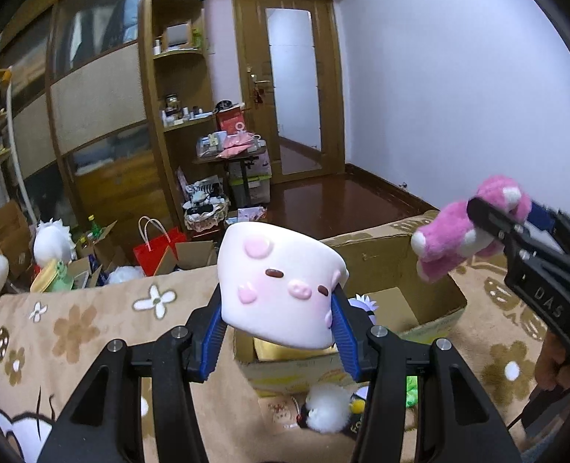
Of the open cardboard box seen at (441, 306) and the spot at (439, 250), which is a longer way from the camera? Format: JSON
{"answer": "open cardboard box seen at (441, 306)"}
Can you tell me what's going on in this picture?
A black gripper holds a white plush toy with pink patches in front of an open box of toys on a beige patterned cover, with another gripper holding a pink item on the right and shelves and a door in the background.
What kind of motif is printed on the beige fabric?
Flowers
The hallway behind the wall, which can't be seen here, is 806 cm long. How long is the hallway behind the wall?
The hallway is 806 cm long.
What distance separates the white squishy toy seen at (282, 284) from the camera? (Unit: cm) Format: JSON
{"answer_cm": 9.4}
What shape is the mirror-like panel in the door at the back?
Rectangular
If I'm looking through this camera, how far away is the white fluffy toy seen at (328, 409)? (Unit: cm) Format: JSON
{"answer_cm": 16.7}
